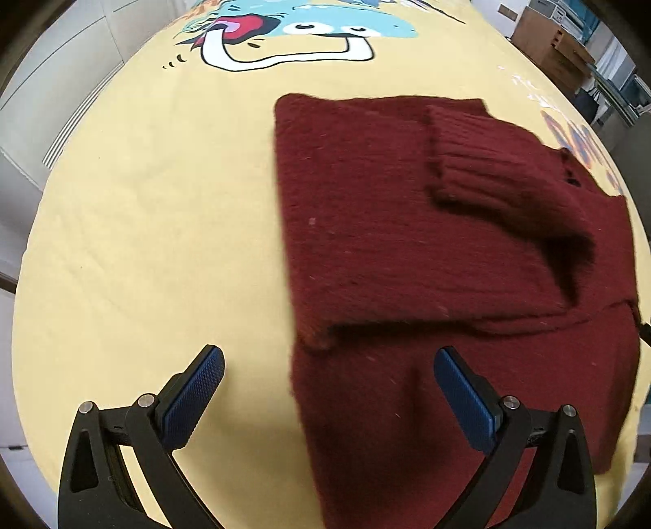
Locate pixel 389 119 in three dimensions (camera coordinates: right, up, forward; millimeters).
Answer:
(37, 95, 128)

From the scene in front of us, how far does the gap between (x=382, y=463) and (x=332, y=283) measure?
0.301ft

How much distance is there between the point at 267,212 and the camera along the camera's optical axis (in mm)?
141

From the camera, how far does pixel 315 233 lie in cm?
10.6

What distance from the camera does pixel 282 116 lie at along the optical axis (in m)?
0.122

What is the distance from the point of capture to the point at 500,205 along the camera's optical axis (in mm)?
115

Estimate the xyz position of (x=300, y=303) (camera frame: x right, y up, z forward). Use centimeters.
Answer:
(-1.1, -1.1, 10.0)

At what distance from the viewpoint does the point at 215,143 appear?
0.156m

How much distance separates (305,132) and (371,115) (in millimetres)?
43

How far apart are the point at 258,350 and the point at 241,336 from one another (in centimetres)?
1.2

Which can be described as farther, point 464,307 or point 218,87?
point 218,87

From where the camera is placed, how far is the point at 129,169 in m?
0.152

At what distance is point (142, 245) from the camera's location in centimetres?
13.4

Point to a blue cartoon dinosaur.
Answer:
(309, 29)

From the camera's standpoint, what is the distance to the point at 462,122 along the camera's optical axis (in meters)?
0.124

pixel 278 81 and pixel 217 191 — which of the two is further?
pixel 278 81

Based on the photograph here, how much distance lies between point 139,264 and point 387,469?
0.187 m

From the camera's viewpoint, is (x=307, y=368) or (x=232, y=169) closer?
(x=307, y=368)
